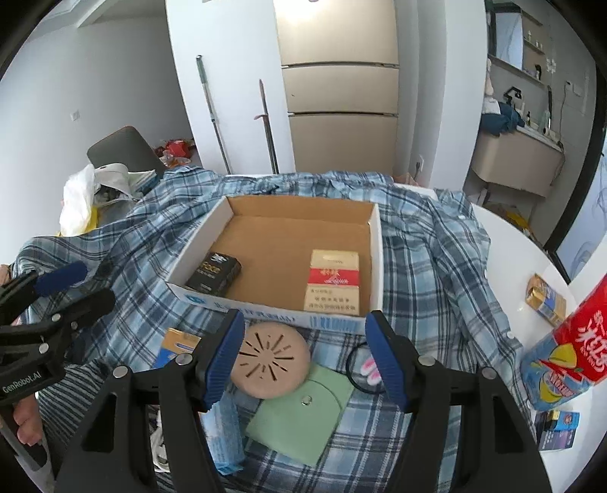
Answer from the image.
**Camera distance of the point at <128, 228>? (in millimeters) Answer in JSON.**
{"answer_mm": 355}

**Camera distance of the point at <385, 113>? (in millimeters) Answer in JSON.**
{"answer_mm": 899}

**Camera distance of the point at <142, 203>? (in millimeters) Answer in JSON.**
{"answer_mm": 403}

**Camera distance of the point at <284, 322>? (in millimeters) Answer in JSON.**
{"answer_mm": 238}

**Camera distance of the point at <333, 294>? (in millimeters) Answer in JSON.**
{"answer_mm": 238}

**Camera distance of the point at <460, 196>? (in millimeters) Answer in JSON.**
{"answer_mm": 351}

